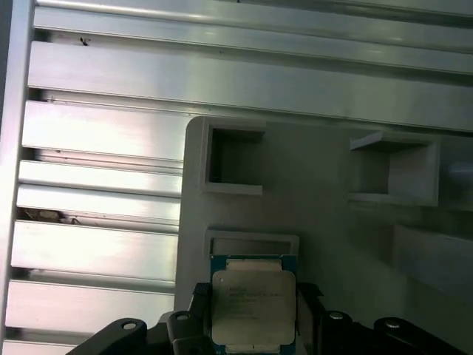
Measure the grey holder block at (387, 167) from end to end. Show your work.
Physical size ≈ 4.7 cm
Endpoints: (356, 166), (439, 170)
Size in pixels = √((439 − 356)² + (170 − 166)²) = 83 px
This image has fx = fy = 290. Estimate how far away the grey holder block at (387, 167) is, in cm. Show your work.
Depth = focal length × physical size ÷ size in pixels = 290 × 4.7 ÷ 83 = 16.4 cm
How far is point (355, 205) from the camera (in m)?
0.191
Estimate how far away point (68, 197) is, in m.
0.193
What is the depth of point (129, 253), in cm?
19.3
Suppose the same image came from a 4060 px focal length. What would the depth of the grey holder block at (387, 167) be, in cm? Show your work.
Depth = focal length × physical size ÷ size in pixels = 4060 × 4.7 ÷ 83 = 229.9 cm
